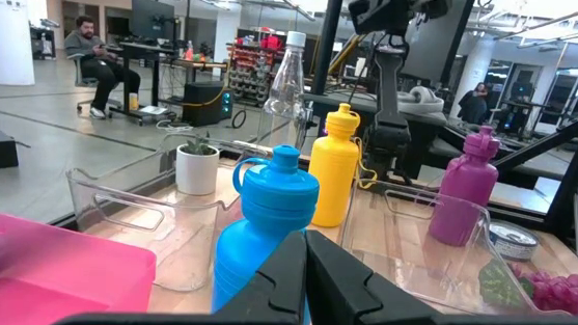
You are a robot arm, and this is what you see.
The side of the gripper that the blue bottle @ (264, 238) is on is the left.
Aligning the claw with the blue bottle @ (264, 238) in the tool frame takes 1.6 cm left and 4.0 cm down.
